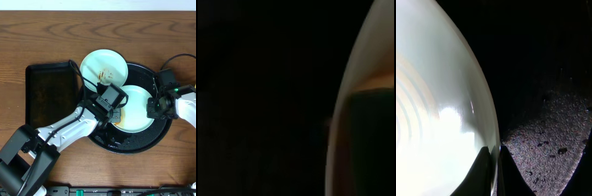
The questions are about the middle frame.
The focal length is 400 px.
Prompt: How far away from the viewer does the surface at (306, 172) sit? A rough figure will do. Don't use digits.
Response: eleven centimetres

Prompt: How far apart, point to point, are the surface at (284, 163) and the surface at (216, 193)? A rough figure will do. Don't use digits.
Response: two centimetres

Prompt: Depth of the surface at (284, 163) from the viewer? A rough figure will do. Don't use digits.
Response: eleven centimetres

